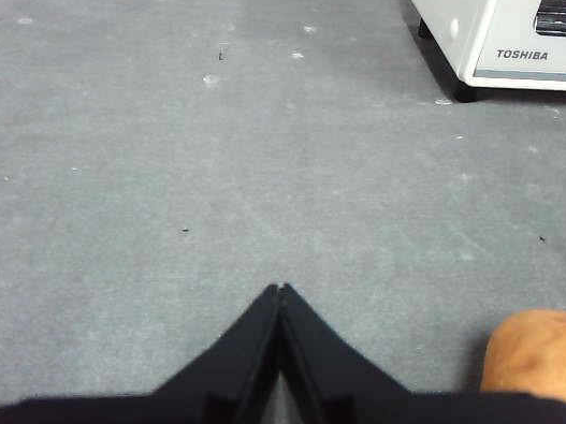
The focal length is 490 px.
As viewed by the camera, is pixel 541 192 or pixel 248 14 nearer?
pixel 541 192

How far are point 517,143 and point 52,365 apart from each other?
35.9 cm

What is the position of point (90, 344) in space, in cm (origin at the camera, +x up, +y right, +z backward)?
(-6.4, -9.3, -23.6)

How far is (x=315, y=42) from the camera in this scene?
1.724 ft

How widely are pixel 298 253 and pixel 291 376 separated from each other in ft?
0.604

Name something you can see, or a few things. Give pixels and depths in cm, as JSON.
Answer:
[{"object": "oven", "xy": [512, 9], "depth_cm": 36.1}]

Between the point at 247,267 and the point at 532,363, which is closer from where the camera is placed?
the point at 532,363

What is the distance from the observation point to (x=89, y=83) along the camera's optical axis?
16.66 inches

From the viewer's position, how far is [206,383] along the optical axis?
0.082 meters

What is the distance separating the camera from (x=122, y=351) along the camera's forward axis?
0.234 meters

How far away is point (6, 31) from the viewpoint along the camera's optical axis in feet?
1.612

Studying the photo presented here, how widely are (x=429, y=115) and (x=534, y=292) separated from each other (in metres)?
0.190

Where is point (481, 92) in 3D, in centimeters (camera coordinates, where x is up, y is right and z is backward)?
(11.0, 18.3, -45.0)

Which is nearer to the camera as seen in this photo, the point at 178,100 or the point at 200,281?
the point at 200,281

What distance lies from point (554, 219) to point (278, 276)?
0.191m

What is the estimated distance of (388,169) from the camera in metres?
0.356

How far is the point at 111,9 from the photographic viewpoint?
556mm

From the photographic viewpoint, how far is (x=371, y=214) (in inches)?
12.53
